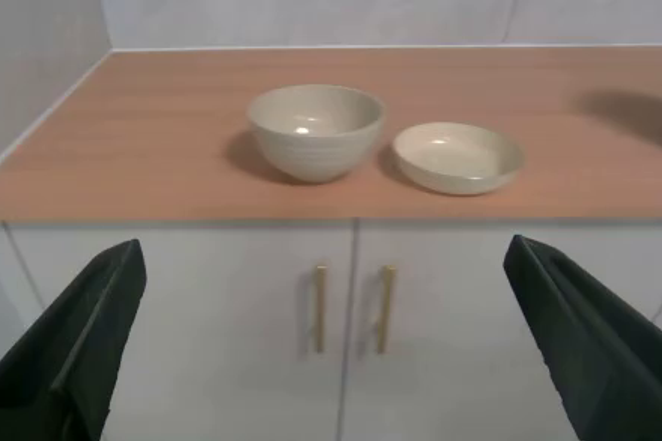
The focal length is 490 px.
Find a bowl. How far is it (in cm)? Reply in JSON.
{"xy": [459, 158], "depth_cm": 57.0}
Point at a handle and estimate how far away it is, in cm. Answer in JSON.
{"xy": [388, 271], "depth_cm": 55.5}
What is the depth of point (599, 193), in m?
0.51
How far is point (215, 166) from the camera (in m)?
0.55
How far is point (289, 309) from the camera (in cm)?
60.9
